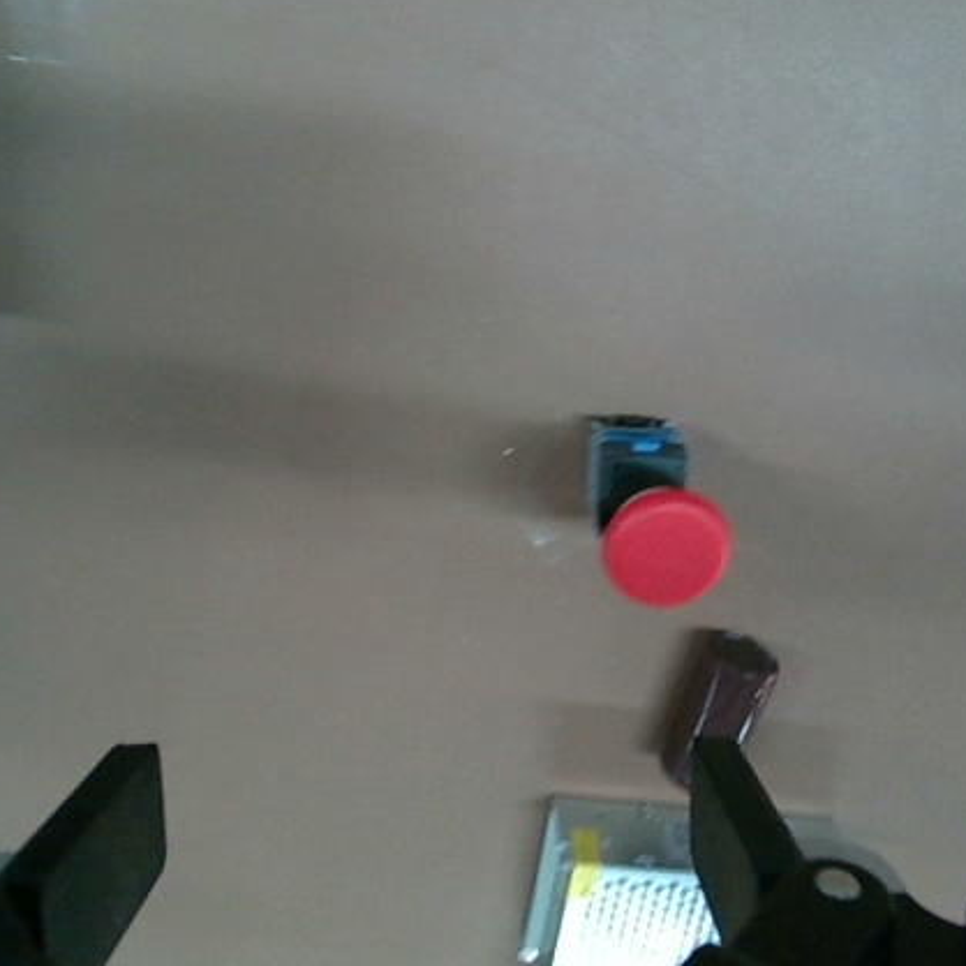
left shift needed to align gripper with the red button at (669, 544)? Write 1 for yes and 0 for no.
Answer: 0
What's the remaining forward stroke to the red button at (669, 544)? Round it.
Answer: 4 inches
